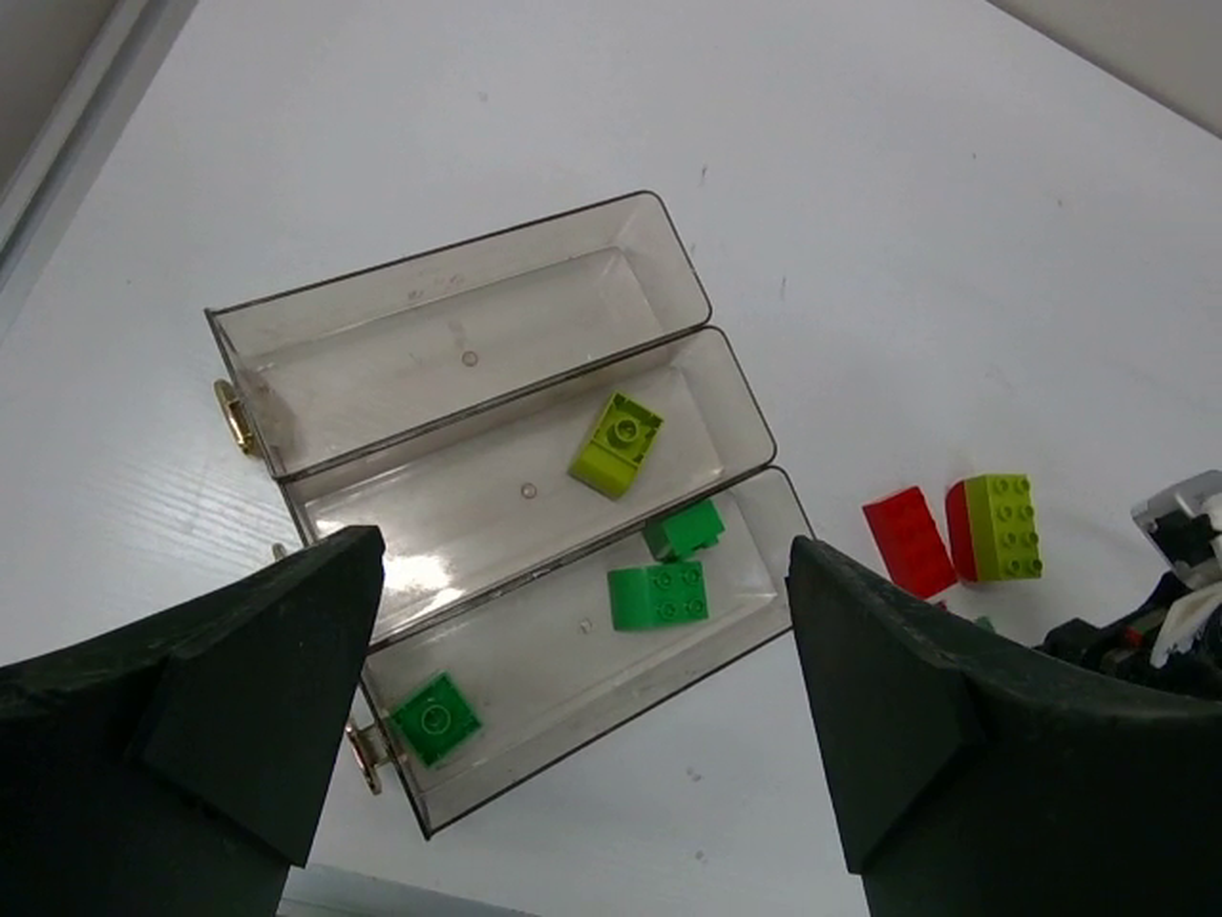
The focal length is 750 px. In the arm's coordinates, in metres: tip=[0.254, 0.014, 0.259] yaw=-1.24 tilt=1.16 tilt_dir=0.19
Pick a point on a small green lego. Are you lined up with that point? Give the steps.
Small green lego: pixel (613, 453)
Spot straight below the gripper: (449, 613)
Offset right in the image ≈ 0.077 m
Offset up in the image ≈ 0.083 m
Image right, in the arm's axes = (cos(yaw), sin(yaw)) = (cos(-1.24), sin(-1.24)) = (0.325, -0.946)
Image up, in the arm's axes = (-sin(yaw), cos(yaw)) = (0.946, 0.325)
Move = offset right · image right + offset up · image up = 0.077 · (0.325, -0.946) + 0.083 · (0.946, 0.325) = (0.104, -0.046) m
Target = tip + move = (0.254, 0.014) + (0.104, -0.046) = (0.358, -0.032) m
Length of the move = √(0.104² + (-0.046)²) = 0.114 m
Lined up (within 0.02 m)? 0.114 ≥ 0.02, so no
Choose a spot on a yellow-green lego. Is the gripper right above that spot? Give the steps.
Yellow-green lego: pixel (999, 497)
Spot straight below the gripper: (449, 613)
Offset right in the image ≈ 0.317 m
Offset up in the image ≈ 0.074 m
Image right, in the arm's axes = (cos(yaw), sin(yaw)) = (cos(-1.24), sin(-1.24)) = (0.325, -0.946)
Image up, in the arm's axes = (-sin(yaw), cos(yaw)) = (0.946, 0.325)
Move = offset right · image right + offset up · image up = 0.317 · (0.325, -0.946) + 0.074 · (0.946, 0.325) = (0.173, -0.276) m
Target = tip + move = (0.254, 0.014) + (0.173, -0.276) = (0.427, -0.262) m
Length of the move = √(0.173² + (-0.276)²) = 0.326 m
Lined up (within 0.02 m)? 0.326 ≥ 0.02, so no
